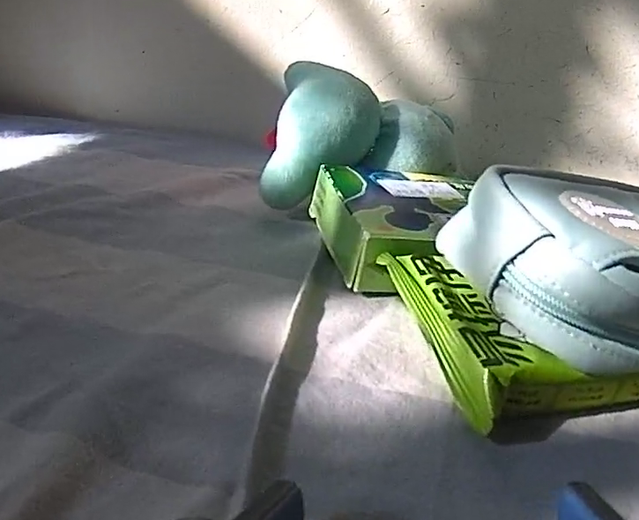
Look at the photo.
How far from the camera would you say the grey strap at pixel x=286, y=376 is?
Its depth is about 22.0cm.

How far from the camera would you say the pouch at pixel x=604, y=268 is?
Its depth is about 18.7cm.

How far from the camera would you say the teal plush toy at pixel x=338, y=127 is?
Its depth is about 32.6cm.

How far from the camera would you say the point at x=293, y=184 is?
Its depth is about 33.0cm.

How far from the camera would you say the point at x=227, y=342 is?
Its depth is about 23.6cm.

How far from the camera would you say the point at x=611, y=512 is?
Its depth is about 10.9cm.

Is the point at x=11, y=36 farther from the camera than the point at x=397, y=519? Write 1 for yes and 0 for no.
1

